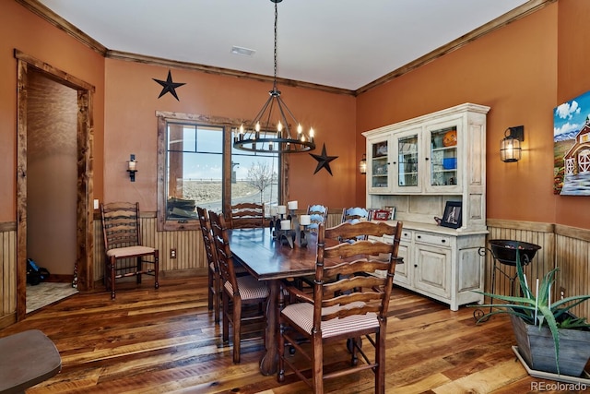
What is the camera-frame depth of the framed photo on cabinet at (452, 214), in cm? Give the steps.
Edge pixels: (451, 201), (451, 228)
Physical size across the line of sight: about 32.1 cm
Size in pixels = 228 - 201 = 27 px
Focal length: about 320 px
Distance from the camera = focal length * physical size / size in pixels = 320 * 32.1 / 27 = 380.4 cm
